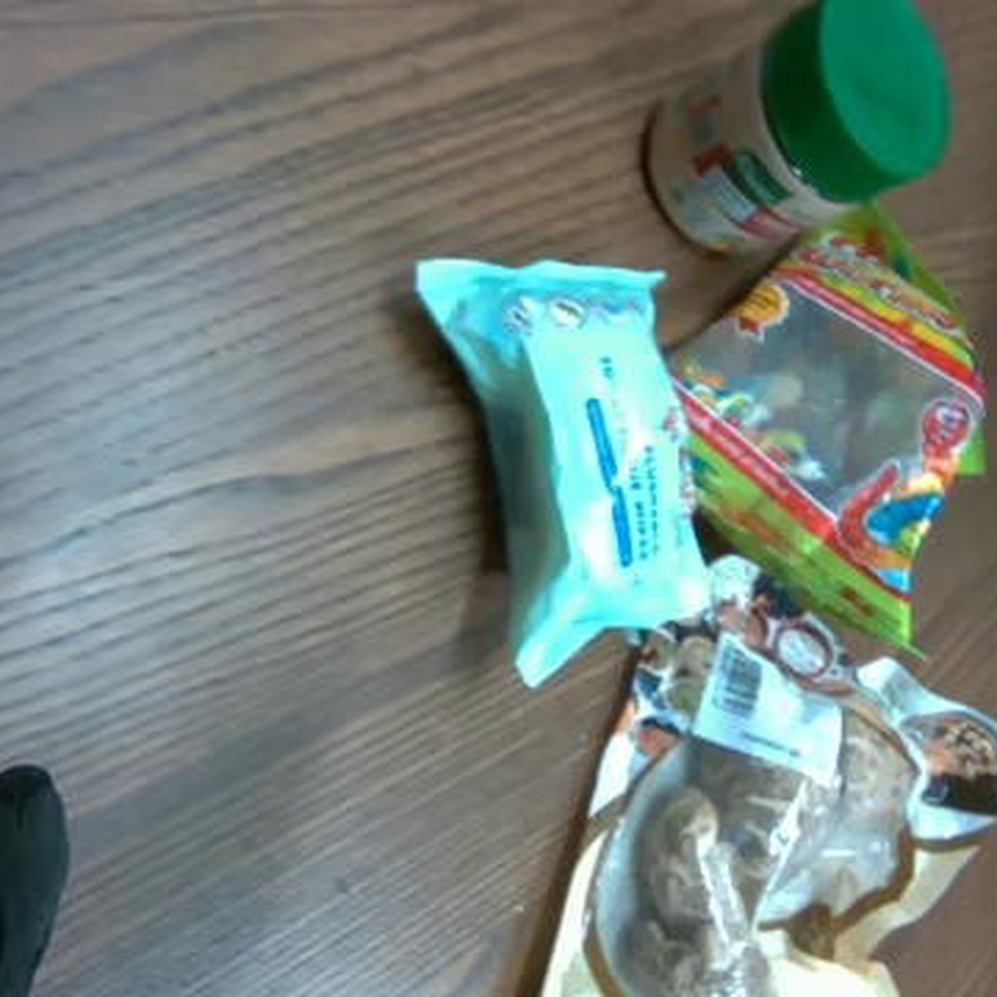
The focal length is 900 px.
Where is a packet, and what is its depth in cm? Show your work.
Pixel: (544, 322)
Opposite edges: (535, 265), (629, 623)
Span in pixels = √((629 − 535)² + (623 − 265)²) = 370 px
Real span ≈ 11.3 cm
Distance = focal length × real span ÷ span in pixels = 900 × 11.3 ÷ 370 = 27.5 cm
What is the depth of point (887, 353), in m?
0.318
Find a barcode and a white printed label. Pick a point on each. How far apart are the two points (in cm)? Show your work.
Barcode: pixel (735, 666), depth ≈ 31.0 cm
White printed label: pixel (765, 718), depth ≈ 30.1 cm
Offset in the image plane ≈ 1.8 cm
Depth offset = 31.0 − 30.1 = 0.9 cm
Distance = √(offset in the image plane² + depth offset²) = √(1.8² + 0.9²) = 2.0 cm
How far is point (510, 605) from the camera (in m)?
0.264
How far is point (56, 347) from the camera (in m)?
0.228
